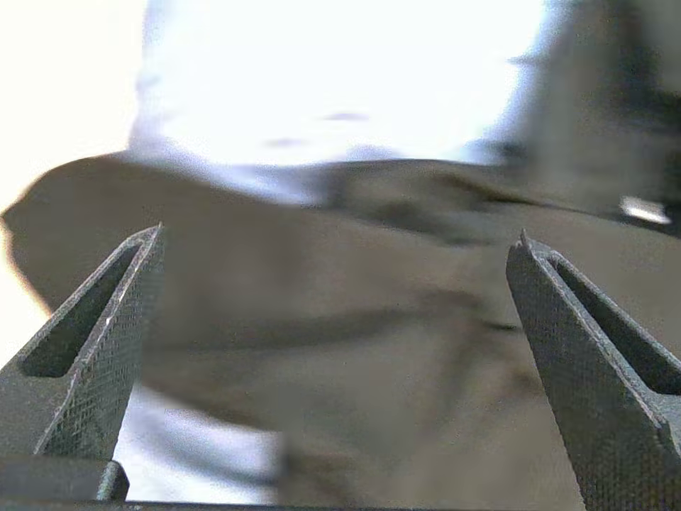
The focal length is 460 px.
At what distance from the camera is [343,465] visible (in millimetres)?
327

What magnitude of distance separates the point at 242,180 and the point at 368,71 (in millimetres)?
124

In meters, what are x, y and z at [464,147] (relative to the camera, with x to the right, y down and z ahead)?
(0.092, -0.081, 0.357)

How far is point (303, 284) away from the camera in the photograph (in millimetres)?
317

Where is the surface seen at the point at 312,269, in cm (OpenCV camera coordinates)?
(-2.0, 1.0, 32.1)

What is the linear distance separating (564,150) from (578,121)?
2.4cm

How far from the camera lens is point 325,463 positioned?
1.065ft

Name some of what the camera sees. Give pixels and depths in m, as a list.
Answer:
- garment [344,340]: 0.326 m

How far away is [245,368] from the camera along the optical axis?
306 mm

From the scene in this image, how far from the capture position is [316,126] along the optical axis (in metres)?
0.327

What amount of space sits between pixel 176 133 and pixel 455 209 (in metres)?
0.207

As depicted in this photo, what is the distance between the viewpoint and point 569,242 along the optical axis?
0.377 meters

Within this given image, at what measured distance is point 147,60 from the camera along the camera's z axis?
299 mm

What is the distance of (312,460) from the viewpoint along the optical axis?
1.058ft

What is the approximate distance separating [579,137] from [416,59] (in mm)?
141
